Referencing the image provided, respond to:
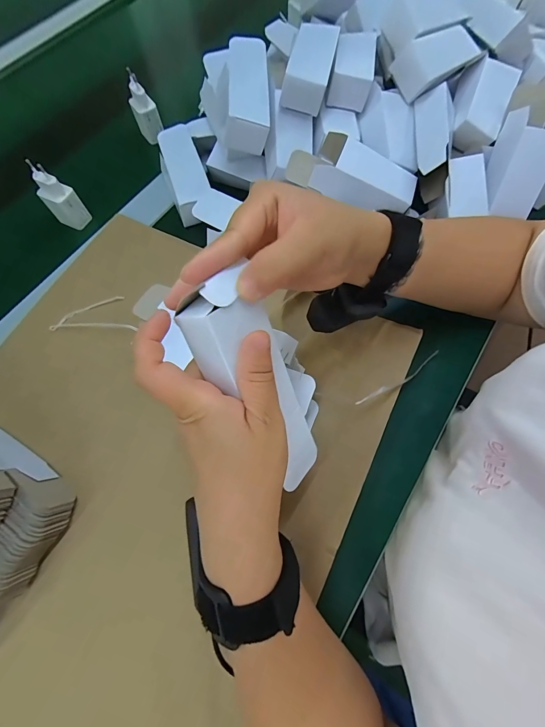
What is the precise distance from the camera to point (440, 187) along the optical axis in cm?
34.7

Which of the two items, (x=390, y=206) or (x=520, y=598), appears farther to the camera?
(x=390, y=206)

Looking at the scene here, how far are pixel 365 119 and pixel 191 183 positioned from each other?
21.2 centimetres

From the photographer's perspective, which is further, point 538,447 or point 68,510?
point 68,510

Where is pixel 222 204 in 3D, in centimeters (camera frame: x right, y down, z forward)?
(-5.7, -18.2, 36.7)

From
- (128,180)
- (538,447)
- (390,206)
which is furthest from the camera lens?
(128,180)

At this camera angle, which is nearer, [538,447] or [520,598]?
[520,598]

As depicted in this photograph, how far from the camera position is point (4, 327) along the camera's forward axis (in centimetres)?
37.3

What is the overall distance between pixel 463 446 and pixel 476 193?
318 millimetres

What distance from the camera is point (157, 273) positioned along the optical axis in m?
0.600

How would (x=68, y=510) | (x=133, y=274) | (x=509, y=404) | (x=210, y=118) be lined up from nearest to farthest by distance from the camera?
(x=509, y=404) → (x=68, y=510) → (x=210, y=118) → (x=133, y=274)

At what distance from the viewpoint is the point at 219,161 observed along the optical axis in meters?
0.394

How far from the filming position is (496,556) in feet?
0.511

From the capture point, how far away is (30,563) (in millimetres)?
249

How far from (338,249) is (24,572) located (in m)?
0.327

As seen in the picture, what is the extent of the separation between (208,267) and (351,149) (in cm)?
27.9

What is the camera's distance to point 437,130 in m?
0.338

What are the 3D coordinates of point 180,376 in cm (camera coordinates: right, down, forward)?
(-4.8, 0.7, 16.9)

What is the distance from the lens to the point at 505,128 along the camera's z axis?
0.349m

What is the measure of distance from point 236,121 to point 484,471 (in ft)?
1.224

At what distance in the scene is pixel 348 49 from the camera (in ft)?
1.225

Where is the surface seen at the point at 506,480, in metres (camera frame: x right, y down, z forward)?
(0.137, 0.068, 0.189)
